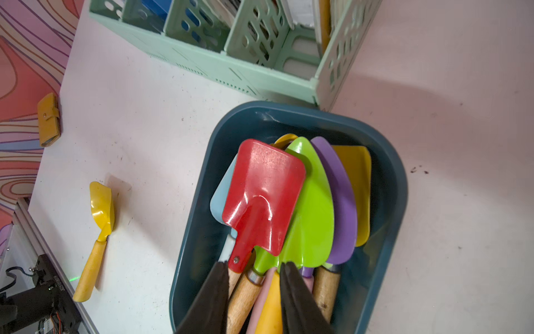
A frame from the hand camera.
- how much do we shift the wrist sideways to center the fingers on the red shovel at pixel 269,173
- 9mm right.
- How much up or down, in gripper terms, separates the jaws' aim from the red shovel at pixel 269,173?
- 9mm up.
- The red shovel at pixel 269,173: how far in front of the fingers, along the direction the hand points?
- 83mm.
